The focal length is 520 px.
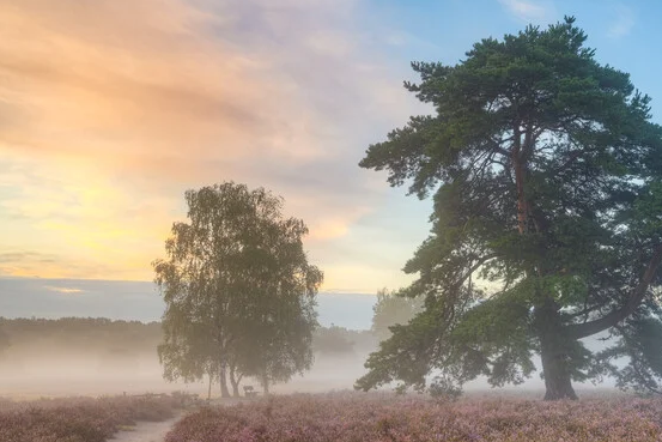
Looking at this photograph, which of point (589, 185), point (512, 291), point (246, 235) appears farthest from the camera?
point (246, 235)

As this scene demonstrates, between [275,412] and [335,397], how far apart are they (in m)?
9.57

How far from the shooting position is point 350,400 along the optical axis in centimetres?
2244

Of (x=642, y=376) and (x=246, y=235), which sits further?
(x=246, y=235)

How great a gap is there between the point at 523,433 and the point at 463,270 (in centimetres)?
1226

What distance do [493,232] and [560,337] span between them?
4994mm

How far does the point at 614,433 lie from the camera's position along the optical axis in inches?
375

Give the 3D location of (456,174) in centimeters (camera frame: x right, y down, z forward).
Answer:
(561, -202, 2296)

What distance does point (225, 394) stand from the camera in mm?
41911

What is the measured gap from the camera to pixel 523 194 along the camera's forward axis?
2095 cm

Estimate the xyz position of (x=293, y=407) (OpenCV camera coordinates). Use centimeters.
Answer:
(-137, 709, 1920)

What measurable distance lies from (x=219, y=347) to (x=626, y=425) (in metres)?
34.0

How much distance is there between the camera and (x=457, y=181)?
73.8ft

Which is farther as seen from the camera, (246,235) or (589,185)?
(246,235)

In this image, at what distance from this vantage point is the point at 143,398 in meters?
31.0

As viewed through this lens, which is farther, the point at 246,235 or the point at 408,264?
the point at 246,235

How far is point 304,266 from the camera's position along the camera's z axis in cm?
4322

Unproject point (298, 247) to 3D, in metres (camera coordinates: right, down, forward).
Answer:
(-2.61, 2.29, 43.22)

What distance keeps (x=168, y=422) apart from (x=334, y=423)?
15.7 meters

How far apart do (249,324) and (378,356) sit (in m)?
22.3

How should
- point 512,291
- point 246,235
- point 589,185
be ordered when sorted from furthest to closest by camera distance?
point 246,235 → point 589,185 → point 512,291

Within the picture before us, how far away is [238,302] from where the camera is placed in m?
40.7

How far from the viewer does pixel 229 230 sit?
42.2 meters
